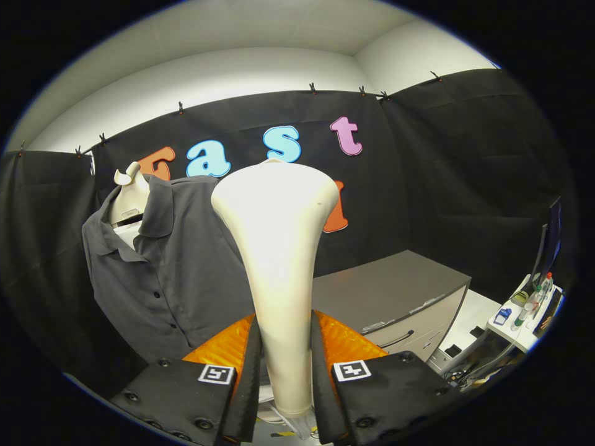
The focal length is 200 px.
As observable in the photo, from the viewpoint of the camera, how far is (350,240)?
125.3cm

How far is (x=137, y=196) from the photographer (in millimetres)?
339

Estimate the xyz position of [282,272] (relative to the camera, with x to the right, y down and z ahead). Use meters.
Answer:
(-0.009, 0.033, 0.113)

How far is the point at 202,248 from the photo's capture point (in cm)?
38.0

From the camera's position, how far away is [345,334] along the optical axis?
99 mm

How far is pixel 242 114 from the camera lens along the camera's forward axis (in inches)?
39.66

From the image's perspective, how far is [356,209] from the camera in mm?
1240

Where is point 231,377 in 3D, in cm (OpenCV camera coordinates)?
(-2.5, 7.0, 5.4)

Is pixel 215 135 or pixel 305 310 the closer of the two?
pixel 305 310

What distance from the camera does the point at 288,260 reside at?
0.115 meters

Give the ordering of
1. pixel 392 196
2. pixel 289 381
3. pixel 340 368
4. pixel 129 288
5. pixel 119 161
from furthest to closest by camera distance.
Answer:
pixel 392 196
pixel 119 161
pixel 129 288
pixel 289 381
pixel 340 368

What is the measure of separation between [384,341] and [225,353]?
47.5 cm

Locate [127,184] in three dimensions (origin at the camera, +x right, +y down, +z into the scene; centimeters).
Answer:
(-38.0, -10.6, 33.3)

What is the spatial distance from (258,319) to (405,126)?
157.8 centimetres

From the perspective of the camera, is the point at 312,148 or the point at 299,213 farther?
the point at 312,148

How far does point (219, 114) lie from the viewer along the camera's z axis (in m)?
0.972

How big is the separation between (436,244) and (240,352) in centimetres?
145.5

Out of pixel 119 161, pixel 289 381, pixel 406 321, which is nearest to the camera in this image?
pixel 289 381

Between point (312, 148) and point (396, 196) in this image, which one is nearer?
point (312, 148)

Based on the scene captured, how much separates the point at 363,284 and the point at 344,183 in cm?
81.5

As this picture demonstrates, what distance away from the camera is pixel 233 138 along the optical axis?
1003 millimetres

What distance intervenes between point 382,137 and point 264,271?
149.3cm

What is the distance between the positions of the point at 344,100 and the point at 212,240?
4.633 feet
